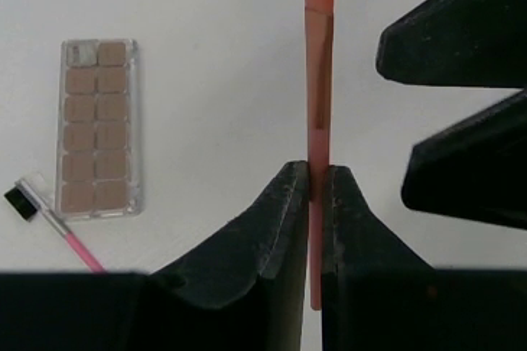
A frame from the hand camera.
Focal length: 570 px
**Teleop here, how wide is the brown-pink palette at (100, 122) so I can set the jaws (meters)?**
0.050

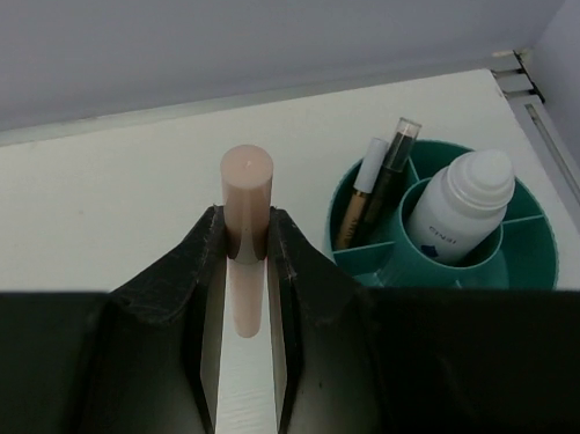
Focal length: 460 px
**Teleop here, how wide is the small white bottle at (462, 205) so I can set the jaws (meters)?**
0.041

